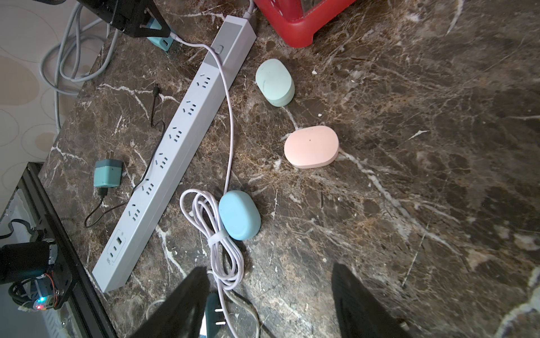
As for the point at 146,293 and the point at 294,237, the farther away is the point at 146,293.
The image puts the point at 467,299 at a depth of 0.157 metres.
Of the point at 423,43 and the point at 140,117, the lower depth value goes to the point at 423,43.
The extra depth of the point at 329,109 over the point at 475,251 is 0.070 metres.
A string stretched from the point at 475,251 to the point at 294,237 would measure 0.159 metres.
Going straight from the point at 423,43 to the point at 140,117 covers 0.454 metres.
